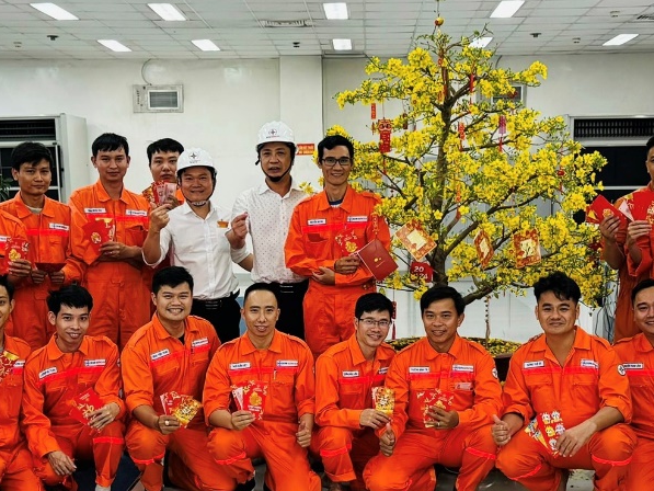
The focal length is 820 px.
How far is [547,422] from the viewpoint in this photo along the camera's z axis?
3542 mm

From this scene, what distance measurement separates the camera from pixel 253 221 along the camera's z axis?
14.9 feet

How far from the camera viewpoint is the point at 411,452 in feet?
12.2

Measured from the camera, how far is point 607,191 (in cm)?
1311

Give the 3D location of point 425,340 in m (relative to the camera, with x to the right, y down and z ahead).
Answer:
(0.46, 0.44, 3.80)

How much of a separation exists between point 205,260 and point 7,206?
114 cm

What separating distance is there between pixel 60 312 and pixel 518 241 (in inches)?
85.7

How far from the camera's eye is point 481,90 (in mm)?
4349

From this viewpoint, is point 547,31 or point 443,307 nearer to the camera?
point 443,307

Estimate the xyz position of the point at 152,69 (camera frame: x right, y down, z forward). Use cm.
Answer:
(-270, -273, 1271)

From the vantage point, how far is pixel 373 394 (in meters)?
3.66

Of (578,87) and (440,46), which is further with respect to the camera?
(578,87)

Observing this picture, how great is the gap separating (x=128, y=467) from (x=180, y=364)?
97 centimetres

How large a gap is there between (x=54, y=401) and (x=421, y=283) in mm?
1911

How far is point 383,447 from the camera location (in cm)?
362

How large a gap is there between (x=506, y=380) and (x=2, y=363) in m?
2.27

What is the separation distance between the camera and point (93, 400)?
3.75 m

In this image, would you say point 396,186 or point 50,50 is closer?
point 396,186

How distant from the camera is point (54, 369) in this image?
378 centimetres

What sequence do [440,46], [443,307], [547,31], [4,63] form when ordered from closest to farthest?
[443,307] < [440,46] < [547,31] < [4,63]

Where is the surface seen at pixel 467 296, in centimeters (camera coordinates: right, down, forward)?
(75, 27, 442)

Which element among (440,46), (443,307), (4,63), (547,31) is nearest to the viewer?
(443,307)

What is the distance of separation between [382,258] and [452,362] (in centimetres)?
62
